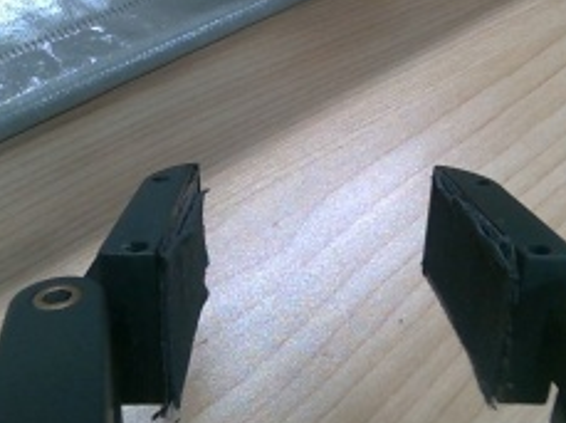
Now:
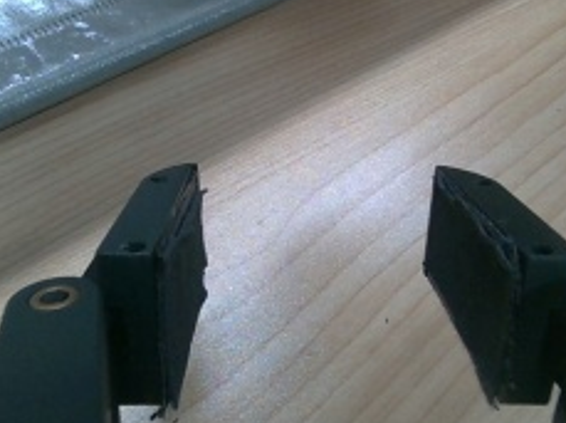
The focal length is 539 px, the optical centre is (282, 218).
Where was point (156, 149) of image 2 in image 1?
[172, 151]
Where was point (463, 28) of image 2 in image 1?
[474, 31]
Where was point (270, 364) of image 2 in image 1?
[286, 364]
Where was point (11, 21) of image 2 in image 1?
[28, 25]
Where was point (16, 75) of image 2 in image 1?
[34, 78]
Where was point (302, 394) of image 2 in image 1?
[318, 394]
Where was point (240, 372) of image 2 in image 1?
[257, 371]
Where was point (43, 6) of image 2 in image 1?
[59, 10]
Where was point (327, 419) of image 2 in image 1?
[343, 418]
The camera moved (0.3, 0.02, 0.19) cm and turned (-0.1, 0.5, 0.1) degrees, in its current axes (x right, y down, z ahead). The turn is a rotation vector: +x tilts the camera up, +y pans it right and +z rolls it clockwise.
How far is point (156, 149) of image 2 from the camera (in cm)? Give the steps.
In image 1: (172, 151)
Lens distortion: small
Without the rotation = (172, 151) rotated by (0.1, -0.5, -0.1) degrees = (167, 150)
Disparity in x = 167 - 156 = 11 px
Pixels from centre = 167 - 282 = -115 px
Depth = (focal length * move right - pixels from centre * move ahead) / disparity = (539 * 0.3 - (-115) * 0.19) / 11 = (161.7 - (-21.85)) / 11 = 183.55 / 11 = 16.7 cm
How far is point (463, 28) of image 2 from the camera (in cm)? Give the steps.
In image 1: (474, 31)
Lens distortion: small
Without the rotation = (474, 31) rotated by (0.1, -0.5, -0.1) degrees = (469, 30)
Disparity in x = 469 - 463 = 6 px, too small to triangulate
Estimated depth ≈ 20.7 cm
